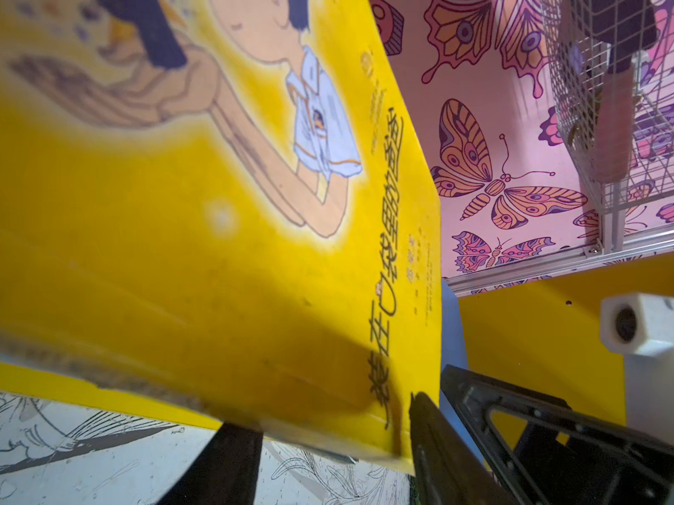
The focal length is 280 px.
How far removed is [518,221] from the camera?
60.6cm

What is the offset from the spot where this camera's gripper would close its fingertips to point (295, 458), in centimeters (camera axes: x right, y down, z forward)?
(-4.2, 14.9, 20.2)

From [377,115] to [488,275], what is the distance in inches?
29.85

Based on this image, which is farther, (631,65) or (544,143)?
(544,143)

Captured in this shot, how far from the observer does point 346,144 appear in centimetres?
10.3

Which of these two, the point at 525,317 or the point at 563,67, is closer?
the point at 563,67

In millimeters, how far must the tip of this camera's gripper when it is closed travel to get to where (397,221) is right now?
77

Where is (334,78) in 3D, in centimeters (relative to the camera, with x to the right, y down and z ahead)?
(-0.1, -5.9, 10.1)

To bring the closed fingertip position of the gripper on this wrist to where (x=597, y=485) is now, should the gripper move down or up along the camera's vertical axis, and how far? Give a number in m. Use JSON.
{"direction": "down", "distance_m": 0.046}

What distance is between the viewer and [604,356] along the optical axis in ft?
1.01

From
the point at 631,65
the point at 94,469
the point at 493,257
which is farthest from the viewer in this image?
the point at 493,257

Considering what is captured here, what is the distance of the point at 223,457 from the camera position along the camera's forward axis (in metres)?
0.07

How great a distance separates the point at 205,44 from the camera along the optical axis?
5.8 cm

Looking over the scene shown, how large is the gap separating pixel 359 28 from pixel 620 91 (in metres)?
0.24

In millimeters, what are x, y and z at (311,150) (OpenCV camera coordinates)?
(-8, -29, 84)

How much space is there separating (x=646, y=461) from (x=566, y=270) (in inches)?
27.39

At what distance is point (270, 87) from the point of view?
2.86 inches

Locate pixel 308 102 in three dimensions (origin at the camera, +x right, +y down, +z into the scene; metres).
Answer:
(-0.009, -0.043, 0.086)

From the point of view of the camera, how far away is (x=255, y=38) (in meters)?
0.07

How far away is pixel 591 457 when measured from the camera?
5.41 inches

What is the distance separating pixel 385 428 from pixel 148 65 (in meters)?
0.11

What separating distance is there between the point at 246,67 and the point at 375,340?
83 millimetres

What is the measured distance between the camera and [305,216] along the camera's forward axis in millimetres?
77

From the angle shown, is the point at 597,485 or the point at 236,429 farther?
the point at 597,485

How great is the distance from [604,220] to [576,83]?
0.41 metres

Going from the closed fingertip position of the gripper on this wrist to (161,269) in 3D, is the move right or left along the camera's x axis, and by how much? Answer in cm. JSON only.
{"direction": "left", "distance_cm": 2.7}

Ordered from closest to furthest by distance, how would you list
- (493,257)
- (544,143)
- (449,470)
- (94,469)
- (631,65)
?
(449,470) < (94,469) < (631,65) < (544,143) < (493,257)
